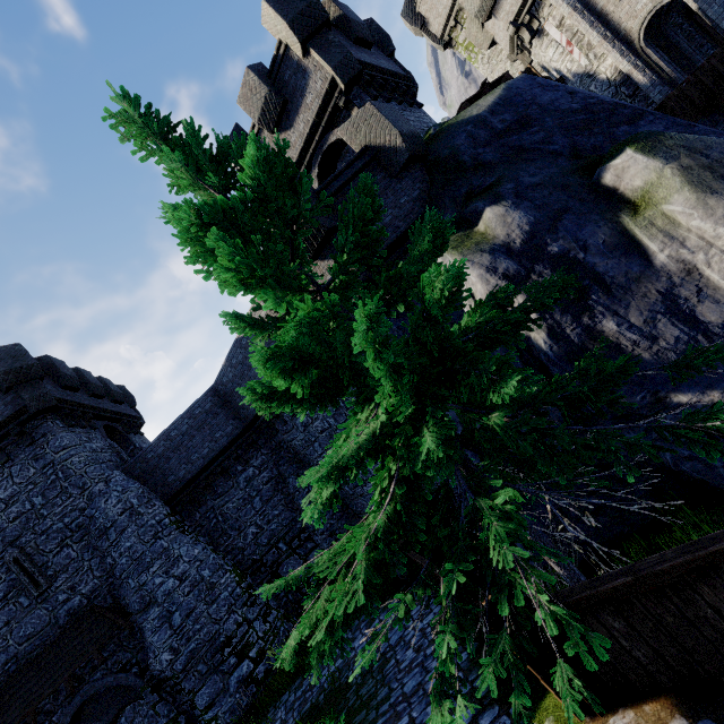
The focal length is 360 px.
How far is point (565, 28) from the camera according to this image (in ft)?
58.7

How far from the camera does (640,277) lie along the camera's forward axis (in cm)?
694

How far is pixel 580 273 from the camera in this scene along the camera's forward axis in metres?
7.29

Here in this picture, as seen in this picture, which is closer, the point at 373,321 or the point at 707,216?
the point at 373,321

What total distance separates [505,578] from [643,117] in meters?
11.8

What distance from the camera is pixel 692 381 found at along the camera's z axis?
6.20 meters

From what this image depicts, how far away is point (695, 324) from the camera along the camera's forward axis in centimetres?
636

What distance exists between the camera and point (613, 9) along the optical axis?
639 inches

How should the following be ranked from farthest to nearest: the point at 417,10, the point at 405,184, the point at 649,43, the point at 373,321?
the point at 417,10 → the point at 649,43 → the point at 405,184 → the point at 373,321

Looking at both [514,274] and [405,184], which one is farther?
[405,184]

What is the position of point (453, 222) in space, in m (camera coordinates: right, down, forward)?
(2.42, -3.71, 9.60)

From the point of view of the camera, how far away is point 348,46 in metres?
13.0

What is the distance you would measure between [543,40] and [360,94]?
13.6m

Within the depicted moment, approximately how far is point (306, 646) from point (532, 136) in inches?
715

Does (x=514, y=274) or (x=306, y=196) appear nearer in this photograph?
(x=306, y=196)

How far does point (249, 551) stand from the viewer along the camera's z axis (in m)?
17.3

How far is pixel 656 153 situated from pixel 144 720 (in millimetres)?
30497

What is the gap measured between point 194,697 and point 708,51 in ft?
118

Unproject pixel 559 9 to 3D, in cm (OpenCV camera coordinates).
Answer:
(942, -1681, 1727)

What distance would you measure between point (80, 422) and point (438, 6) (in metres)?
33.7

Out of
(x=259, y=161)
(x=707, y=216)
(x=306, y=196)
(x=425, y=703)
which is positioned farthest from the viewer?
(x=707, y=216)

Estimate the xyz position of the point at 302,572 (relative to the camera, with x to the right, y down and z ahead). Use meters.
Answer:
(-0.79, 2.80, 4.80)

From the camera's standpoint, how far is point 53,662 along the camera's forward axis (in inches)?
511
